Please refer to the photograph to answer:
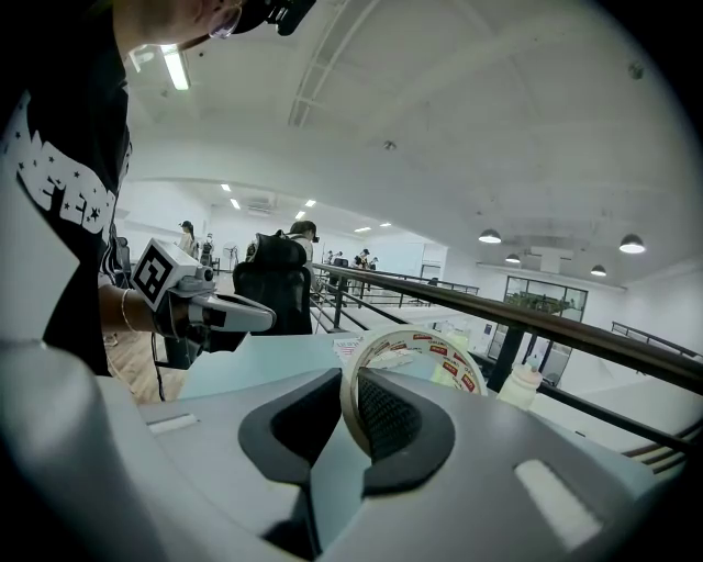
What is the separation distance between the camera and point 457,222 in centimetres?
424.1

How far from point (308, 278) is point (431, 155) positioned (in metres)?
3.479

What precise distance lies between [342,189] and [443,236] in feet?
10.316

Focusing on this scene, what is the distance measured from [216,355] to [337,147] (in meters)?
3.432

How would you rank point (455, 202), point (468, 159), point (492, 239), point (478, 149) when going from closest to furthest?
1. point (478, 149)
2. point (468, 159)
3. point (492, 239)
4. point (455, 202)

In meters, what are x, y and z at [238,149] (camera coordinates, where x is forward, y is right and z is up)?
(1.936, -1.822, 2.186)

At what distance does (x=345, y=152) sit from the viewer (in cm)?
258.9

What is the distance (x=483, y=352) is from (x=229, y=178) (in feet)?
31.353

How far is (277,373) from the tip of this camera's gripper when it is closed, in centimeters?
40.3

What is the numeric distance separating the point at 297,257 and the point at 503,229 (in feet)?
20.510

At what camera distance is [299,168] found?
2438mm

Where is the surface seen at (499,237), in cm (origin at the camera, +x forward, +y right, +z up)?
(282.9, 317.9, 102.2)

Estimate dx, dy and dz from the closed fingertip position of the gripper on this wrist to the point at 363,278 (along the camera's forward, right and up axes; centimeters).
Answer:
(116.9, 9.4, 10.4)

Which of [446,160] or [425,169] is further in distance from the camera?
[425,169]

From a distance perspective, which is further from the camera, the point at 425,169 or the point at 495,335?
the point at 495,335

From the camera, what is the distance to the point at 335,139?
2.436 metres

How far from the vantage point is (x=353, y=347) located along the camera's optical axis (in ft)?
1.811

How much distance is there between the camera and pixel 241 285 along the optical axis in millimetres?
661

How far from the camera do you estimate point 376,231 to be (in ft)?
17.845

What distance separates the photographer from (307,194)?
8.716ft

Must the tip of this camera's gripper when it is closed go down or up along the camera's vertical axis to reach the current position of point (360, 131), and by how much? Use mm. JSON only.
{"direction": "up", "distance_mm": 2839}

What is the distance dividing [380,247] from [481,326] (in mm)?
5743

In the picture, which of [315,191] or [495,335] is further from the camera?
[495,335]

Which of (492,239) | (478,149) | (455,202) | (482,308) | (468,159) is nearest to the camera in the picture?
(482,308)

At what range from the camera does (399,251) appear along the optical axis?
17.477 feet

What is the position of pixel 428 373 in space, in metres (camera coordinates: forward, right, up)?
(0.487, 0.256, -0.296)

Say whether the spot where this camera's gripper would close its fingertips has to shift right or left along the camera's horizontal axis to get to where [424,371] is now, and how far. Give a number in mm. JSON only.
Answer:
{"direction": "right", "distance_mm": 252}
